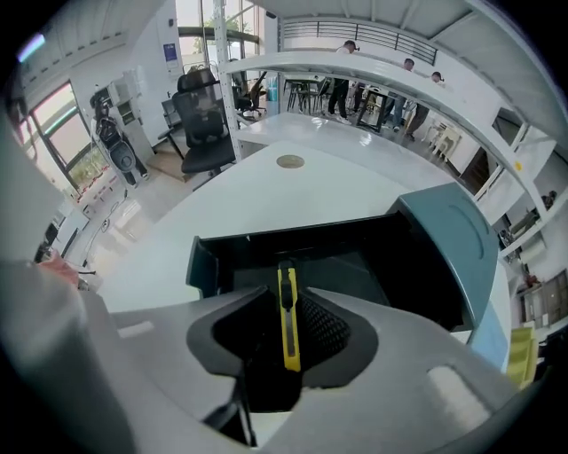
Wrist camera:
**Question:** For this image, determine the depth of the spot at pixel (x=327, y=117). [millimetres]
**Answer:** About 2198 mm.

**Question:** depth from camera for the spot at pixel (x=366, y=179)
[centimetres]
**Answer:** About 24 cm.

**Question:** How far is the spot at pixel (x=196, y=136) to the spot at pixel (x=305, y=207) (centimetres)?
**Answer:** About 147 cm.

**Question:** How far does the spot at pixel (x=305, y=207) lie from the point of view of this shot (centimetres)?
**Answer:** About 20 cm.

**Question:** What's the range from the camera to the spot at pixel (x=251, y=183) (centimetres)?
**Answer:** About 23 cm.

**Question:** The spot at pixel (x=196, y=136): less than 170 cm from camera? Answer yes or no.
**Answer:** Yes.

